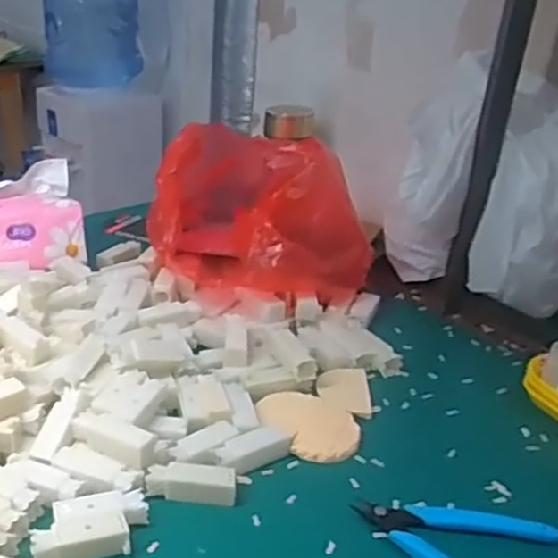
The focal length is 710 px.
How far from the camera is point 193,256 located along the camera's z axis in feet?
2.536

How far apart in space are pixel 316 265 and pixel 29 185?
33.7 cm

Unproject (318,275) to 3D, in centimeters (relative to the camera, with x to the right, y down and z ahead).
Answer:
(3.4, -0.3, 71.6)

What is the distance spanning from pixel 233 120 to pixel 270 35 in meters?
0.291

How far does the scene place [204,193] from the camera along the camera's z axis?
84.8cm

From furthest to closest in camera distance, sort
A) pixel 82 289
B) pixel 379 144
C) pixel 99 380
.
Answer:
1. pixel 379 144
2. pixel 82 289
3. pixel 99 380

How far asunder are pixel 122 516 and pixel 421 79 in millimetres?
613

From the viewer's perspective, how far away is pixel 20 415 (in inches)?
19.26

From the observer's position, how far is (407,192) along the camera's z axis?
716mm

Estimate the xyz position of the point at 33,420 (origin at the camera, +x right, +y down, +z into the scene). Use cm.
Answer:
(-18.0, 10.5, 49.4)

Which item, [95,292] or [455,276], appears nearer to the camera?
[95,292]

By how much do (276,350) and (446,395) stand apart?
0.481ft

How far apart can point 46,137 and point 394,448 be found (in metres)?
1.497

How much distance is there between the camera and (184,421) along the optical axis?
53.3 centimetres

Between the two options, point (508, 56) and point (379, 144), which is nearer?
point (508, 56)

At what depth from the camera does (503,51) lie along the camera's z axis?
2.238 ft

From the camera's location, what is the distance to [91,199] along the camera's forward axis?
5.725ft

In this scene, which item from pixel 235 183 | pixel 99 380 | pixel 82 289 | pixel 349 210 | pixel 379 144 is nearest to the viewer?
pixel 99 380

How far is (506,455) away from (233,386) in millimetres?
210

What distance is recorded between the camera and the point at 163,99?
182.0 cm

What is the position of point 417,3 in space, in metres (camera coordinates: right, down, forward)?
(0.146, -0.305, 0.843)

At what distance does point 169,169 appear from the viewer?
2.375 ft

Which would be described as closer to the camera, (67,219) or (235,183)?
(67,219)
